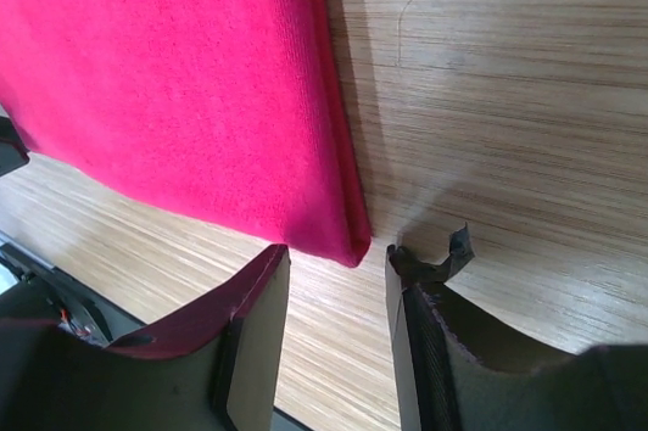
Q1. Which way is the red cloth @ [150, 42], left or right of the gripper jaws?
A1. Left.

Q2. How far past the fingertips, in the pointing direction, is the red cloth @ [150, 42] (cm)?
A2. 5.0 centimeters.

